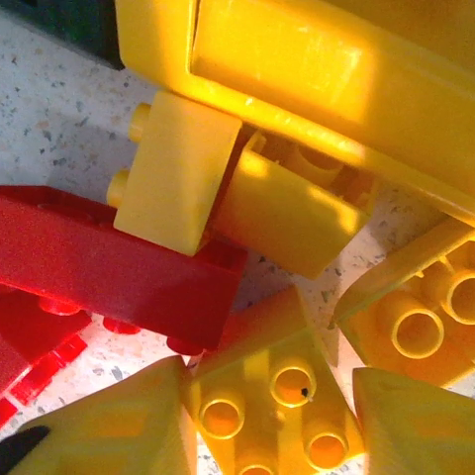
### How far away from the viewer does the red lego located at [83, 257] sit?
about 84 millimeters

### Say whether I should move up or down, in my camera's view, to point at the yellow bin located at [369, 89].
up

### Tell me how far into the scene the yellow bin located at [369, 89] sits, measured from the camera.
about 71 millimeters

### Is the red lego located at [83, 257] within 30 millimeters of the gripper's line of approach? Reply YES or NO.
NO

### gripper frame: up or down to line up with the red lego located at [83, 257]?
up

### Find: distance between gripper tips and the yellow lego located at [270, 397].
about 12 millimeters

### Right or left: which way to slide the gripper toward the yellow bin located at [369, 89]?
right

